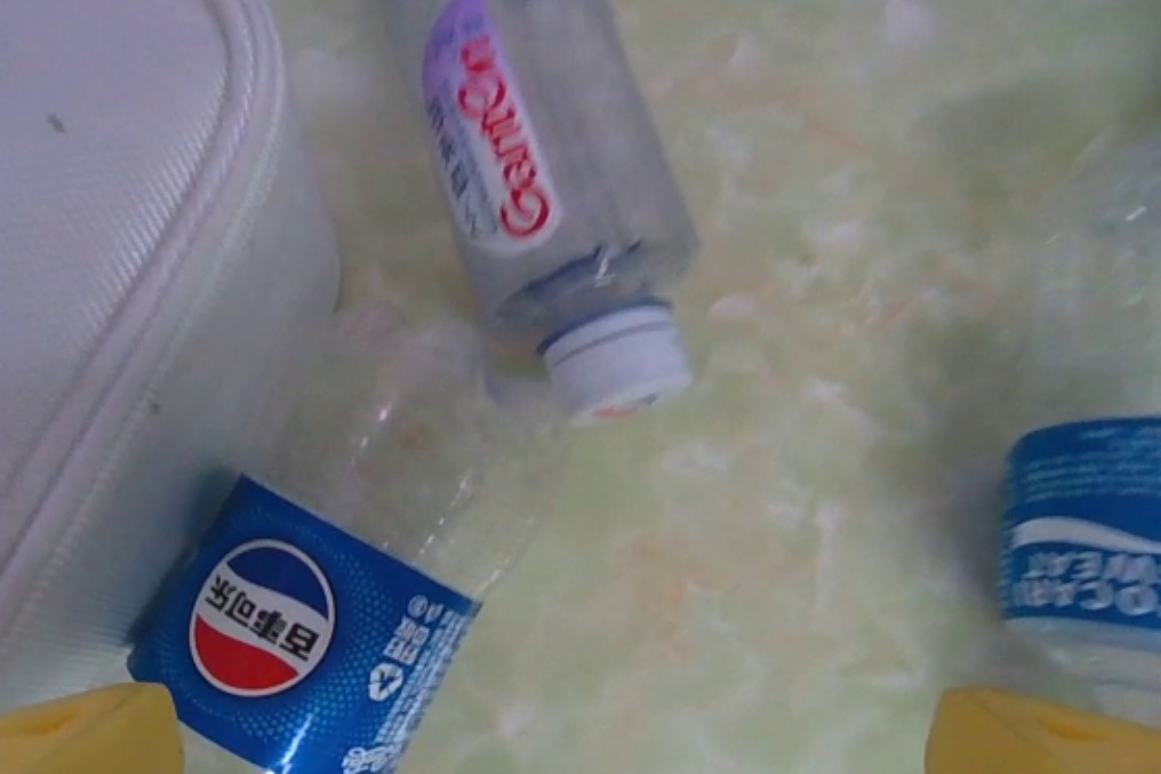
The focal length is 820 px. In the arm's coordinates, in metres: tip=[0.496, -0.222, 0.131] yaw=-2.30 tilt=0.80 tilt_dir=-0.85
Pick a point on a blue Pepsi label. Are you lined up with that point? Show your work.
Blue Pepsi label: at (300, 648)
Spot straight below the gripper: (497, 663)
Offset right in the picture ≈ -0.037 m
Offset up in the picture ≈ 0.003 m
Picture right, in the arm's axes = (cos(yaw), sin(yaw)) = (cos(-2.30), sin(-2.30)) = (-0.666, -0.746)
Picture up, in the arm's axes = (-sin(yaw), cos(yaw)) = (0.746, -0.666)
Move = offset right × picture right + offset up × picture up = -0.037 × (-0.666, -0.746) + 0.003 × (0.746, -0.666) = (0.027, 0.026) m
Goal = tip + move = (0.496, -0.222) + (0.027, 0.026) = (0.523, -0.196) m
Length of the move = √(0.027² + 0.026²) = 0.037 m
Lined up (within 0.02 m)? 0.037 ≥ 0.02, so no
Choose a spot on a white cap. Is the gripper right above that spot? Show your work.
White cap: at (614, 367)
Spot straight below the gripper: (497, 663)
Offset right in the picture ≈ 0.021 m
Offset up in the picture ≈ 0.063 m
Picture right, in the arm's axes = (cos(yaw), sin(yaw)) = (cos(-2.30), sin(-2.30)) = (-0.666, -0.746)
Picture up, in the arm's axes = (-sin(yaw), cos(yaw)) = (0.746, -0.666)
Move = offset right × picture right + offset up × picture up = 0.021 × (-0.666, -0.746) + 0.063 × (0.746, -0.666) = (0.033, -0.058) m
Goal = tip + move = (0.496, -0.222) + (0.033, -0.058) = (0.529, -0.280) m
Length of the move = √(0.033² + (-0.058)²) = 0.067 m
Lined up (within 0.02 m)? 0.067 ≥ 0.02, so no
